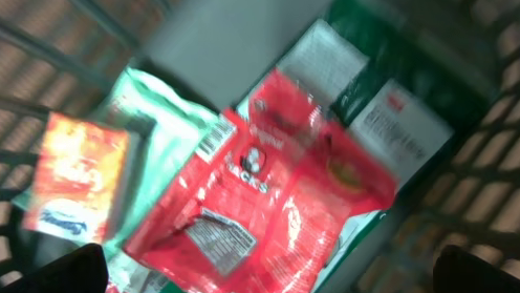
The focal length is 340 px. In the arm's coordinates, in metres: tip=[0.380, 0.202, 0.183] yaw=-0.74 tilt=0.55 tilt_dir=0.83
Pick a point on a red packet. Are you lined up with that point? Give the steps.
Red packet: pixel (265, 195)
Going straight down, the gripper lands at: (265, 213)
Offset right in the picture: about 0.001 m
Offset up in the picture: about 0.011 m
Picture right, in the arm's axes = (cos(yaw), sin(yaw)) = (cos(-0.74), sin(-0.74)) = (0.738, -0.674)
Picture up, in the arm's axes = (-sin(yaw), cos(yaw)) = (0.674, 0.738)
Move = offset right * picture right + offset up * picture up = 0.001 * (0.738, -0.674) + 0.011 * (0.674, 0.738) = (0.008, 0.007) m
Goal = tip + move = (0.380, 0.202) + (0.008, 0.007) = (0.388, 0.209) m
Length of the move = sqrt(0.008^2 + 0.007^2) = 0.011 m
Lined up (within 0.02 m)? 0.011 < 0.02, so yes
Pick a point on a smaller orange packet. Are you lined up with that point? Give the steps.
Smaller orange packet: pixel (77, 173)
Going straight down, the gripper lands at: (265, 213)
Offset right in the picture: about -0.117 m
Offset up in the picture: about 0.024 m
Picture right, in the arm's axes = (cos(yaw), sin(yaw)) = (cos(-0.74), sin(-0.74)) = (0.738, -0.674)
Picture up, in the arm's axes = (-sin(yaw), cos(yaw)) = (0.674, 0.738)
Move = offset right * picture right + offset up * picture up = -0.117 * (0.738, -0.674) + 0.024 * (0.674, 0.738) = (-0.070, 0.097) m
Goal = tip + move = (0.380, 0.202) + (-0.070, 0.097) = (0.310, 0.299) m
Length of the move = sqrt((-0.070)^2 + 0.097^2) = 0.120 m
Lined up (within 0.02 m)? 0.120 >= 0.02, so no
